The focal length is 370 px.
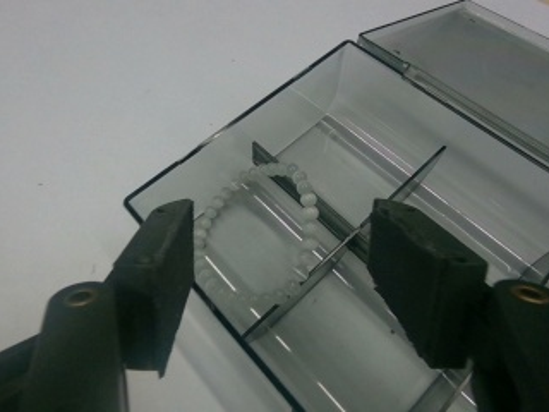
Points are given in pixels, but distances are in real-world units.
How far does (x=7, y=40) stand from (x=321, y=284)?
0.261 meters

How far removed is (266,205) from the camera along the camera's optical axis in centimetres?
17.8

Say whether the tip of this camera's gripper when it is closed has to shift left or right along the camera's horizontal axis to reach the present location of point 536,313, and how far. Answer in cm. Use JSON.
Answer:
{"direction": "right", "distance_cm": 4.1}

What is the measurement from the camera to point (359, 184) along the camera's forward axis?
0.607ft

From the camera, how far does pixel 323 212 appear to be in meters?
0.173

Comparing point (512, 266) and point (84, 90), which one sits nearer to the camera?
point (512, 266)

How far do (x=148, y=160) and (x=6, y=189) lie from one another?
0.249 feet

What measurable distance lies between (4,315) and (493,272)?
8.38 inches

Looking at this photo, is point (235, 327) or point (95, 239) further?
point (95, 239)

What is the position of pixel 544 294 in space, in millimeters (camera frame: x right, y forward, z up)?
(47, 68, -15)

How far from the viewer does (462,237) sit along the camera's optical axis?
0.172m

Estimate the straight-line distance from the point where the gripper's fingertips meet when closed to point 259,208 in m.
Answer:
0.066

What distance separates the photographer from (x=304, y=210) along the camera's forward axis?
17.4cm

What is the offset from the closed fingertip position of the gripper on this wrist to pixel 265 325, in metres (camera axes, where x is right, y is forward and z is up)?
(-0.005, 0.033, -0.038)

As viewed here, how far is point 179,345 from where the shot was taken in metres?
0.150

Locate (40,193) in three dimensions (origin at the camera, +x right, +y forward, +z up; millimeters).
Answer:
(-121, 184, 7)

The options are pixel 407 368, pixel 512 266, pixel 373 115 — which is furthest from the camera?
pixel 373 115

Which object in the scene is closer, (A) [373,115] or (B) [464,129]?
(B) [464,129]

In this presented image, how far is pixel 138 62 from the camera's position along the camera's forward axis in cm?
22.8

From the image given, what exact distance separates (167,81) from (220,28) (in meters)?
0.056

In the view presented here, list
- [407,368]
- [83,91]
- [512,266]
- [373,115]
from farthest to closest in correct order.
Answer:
[83,91] → [373,115] → [512,266] → [407,368]

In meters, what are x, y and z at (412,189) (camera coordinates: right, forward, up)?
(0.064, 0.178, 0.008)

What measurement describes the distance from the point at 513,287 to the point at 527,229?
12.3 cm

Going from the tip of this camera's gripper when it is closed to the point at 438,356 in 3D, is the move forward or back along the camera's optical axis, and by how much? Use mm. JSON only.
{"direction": "back", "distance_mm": 37}

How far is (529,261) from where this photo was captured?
6.56 inches

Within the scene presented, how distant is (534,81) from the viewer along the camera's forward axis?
21.8 centimetres

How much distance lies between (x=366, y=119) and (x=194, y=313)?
129 mm
